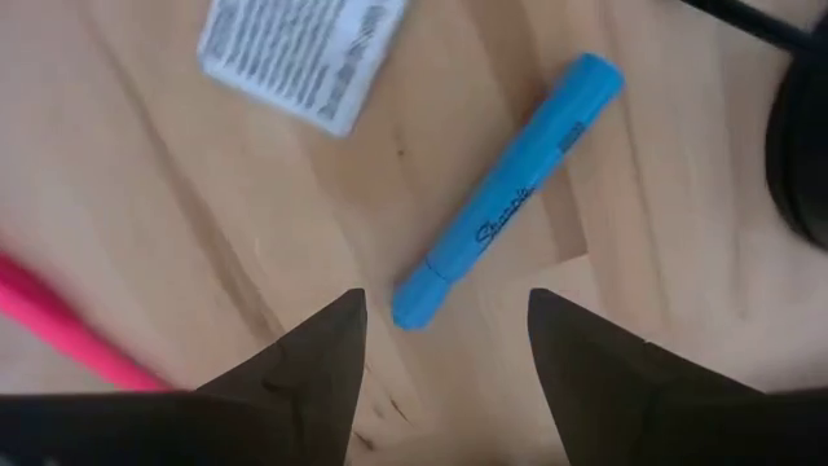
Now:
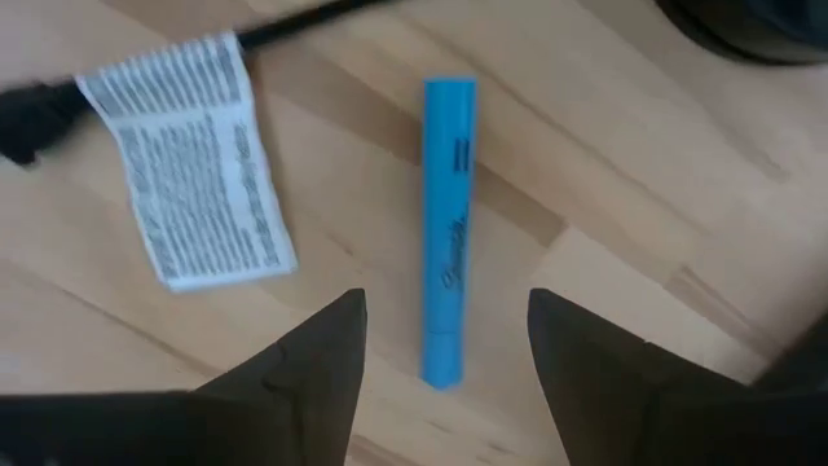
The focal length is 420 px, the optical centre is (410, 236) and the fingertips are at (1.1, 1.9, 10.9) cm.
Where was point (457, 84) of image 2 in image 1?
[608, 74]
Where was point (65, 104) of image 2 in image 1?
out of view
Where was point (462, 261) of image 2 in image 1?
[500, 227]
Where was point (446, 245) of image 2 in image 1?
[503, 205]
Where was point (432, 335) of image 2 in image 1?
[429, 272]
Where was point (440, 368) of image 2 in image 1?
[416, 308]
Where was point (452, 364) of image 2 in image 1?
[427, 310]
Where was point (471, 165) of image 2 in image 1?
[568, 151]
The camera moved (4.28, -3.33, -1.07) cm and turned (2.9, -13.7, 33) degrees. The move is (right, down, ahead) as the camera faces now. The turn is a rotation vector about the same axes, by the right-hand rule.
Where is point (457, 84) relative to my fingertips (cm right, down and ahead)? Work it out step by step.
Same point in image 1: (608, 74)
Lens distortion: small
With the camera's turn undone = (608, 74) rotated by (-2.9, 13.7, -33) degrees = (600, -39)
Shift in x = 600 - 457 = 143 px
Pixels from centre = 600 - 410 = 190 px
Depth = (focal length * move right - pixels from centre * move ahead) / shift = (420 * 4.28 - 190 * (-1.07)) / 143 = (1797.6 - (-203.3)) / 143 = 2000.9 / 143 = 14.0 cm
Right of the camera = (x - centre x) * depth / focal length = (457 - 410) * 14.0 / 420 = 1.6 cm
Down from the camera = (y - centre y) * depth / focal length = (84 - 236) * 14.0 / 420 = -5.1 cm
Offset = (right, down, depth) - fingertips = (1.6, -5.1, 14.0) - (1.1, 1.9, 10.9) = (0.5, -7.0, 3.1) cm
Would the fingertips close on that exact spot? no
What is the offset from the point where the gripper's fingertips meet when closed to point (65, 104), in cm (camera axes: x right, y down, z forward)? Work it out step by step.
Same point in image 1: out of view, so can't triangulate
Estimated depth ≈ 14.3 cm
Right of the camera ≈ -11.9 cm
Down from the camera ≈ -4.6 cm
Offset = (right, down, depth) - fingertips = (-11.9, -4.6, 14.3) - (1.1, 1.9, 10.9) = (-13.0, -6.5, 3.4) cm
Would the fingertips close on that exact spot? no
